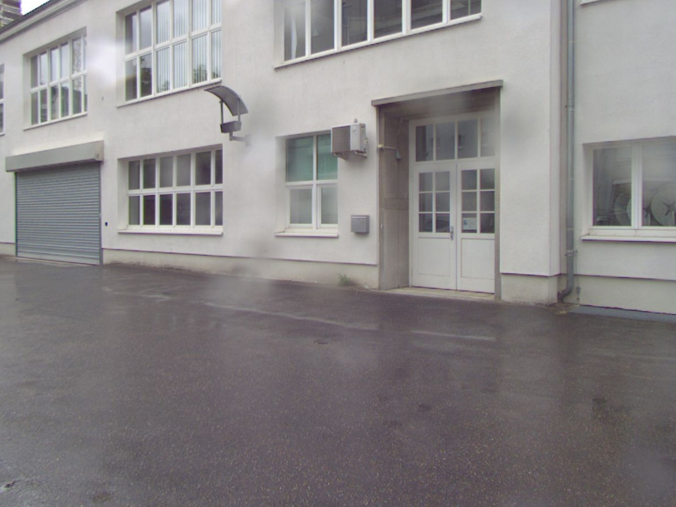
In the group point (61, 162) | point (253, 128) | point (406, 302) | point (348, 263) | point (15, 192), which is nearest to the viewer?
point (406, 302)

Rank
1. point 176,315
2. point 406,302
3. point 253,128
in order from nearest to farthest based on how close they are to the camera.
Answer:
point 176,315, point 406,302, point 253,128

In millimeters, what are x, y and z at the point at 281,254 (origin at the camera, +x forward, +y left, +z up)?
(13204, 1277, -8)

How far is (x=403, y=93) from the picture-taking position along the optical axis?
11.0 meters

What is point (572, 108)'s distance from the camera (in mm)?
9890

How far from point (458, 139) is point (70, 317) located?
31.8 ft

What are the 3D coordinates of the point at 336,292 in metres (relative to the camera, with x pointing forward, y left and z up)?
(11.29, 0.05, -0.70)

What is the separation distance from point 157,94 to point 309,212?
5.86 meters

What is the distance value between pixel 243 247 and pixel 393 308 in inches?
213

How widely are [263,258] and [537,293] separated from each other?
6.06 meters

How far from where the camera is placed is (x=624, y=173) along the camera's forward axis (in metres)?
13.7

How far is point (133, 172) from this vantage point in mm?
17719

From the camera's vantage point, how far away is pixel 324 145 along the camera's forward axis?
13.2 metres

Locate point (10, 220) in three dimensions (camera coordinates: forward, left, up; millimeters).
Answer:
(21744, 12776, 1194)

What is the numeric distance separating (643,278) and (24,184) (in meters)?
20.0

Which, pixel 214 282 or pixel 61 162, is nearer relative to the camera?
pixel 214 282

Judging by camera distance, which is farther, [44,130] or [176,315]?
[44,130]

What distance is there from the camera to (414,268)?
12.2 metres

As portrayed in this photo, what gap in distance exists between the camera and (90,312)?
29.4 feet

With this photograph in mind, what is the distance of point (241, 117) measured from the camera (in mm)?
13743

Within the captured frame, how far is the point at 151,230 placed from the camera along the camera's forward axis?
53.1ft

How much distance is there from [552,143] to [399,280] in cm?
378

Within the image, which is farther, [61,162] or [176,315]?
[61,162]
